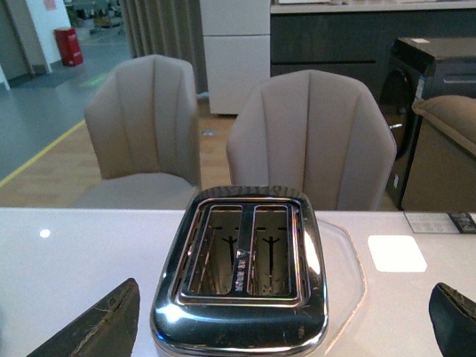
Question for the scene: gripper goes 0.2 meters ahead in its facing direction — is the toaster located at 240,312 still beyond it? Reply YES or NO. NO
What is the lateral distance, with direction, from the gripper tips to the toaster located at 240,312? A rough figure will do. 2 centimeters to the left to line up with the toaster located at 240,312.
